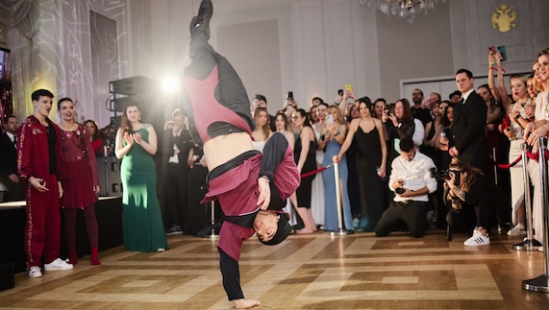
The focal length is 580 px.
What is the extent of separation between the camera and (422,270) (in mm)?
3905

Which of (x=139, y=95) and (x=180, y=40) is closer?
(x=139, y=95)

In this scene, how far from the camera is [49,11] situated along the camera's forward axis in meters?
9.03

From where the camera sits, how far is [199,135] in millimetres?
3009

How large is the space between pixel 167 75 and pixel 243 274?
8014mm

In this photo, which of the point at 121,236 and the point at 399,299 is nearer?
the point at 399,299

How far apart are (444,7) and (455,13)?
219 millimetres

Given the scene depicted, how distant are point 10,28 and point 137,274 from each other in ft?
20.7

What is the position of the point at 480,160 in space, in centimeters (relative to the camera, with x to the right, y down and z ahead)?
(187, 5, 528)

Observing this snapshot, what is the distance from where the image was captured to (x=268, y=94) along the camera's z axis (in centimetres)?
1109

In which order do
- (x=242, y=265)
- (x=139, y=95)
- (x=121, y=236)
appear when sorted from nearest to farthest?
(x=242, y=265) < (x=121, y=236) < (x=139, y=95)

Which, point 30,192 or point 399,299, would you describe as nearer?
point 399,299

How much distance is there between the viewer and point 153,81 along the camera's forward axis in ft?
33.7

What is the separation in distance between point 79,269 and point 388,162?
11.2ft

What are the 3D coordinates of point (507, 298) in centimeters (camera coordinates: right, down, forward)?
(121, 75, 302)

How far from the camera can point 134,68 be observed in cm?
1110

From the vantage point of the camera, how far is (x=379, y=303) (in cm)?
305

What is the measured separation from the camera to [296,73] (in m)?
10.9

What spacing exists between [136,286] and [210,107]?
5.60 feet

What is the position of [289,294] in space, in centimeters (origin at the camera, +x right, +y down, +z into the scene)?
(9, 83, 344)

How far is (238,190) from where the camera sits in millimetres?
2910

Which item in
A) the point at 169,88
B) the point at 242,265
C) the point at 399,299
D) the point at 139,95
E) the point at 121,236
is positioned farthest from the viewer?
the point at 169,88

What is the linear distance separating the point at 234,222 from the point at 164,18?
9.59 metres
